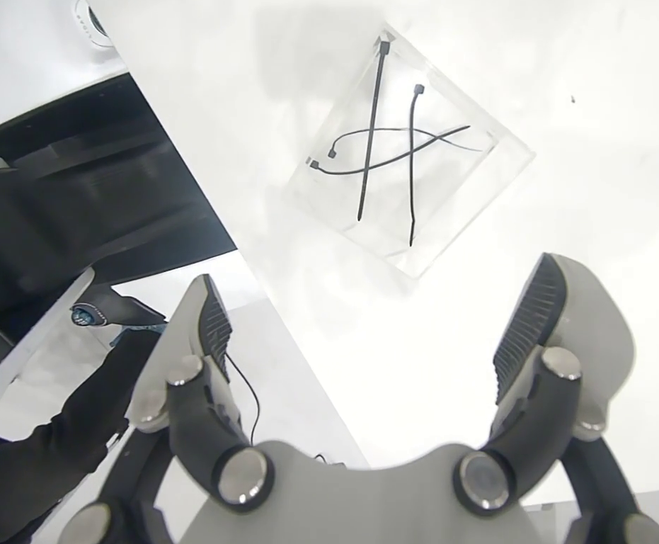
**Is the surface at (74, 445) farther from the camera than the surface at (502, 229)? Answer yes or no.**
Yes.

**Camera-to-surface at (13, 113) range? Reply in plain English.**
That's 539 mm.

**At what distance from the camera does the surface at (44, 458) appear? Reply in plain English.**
Approximately 845 mm.

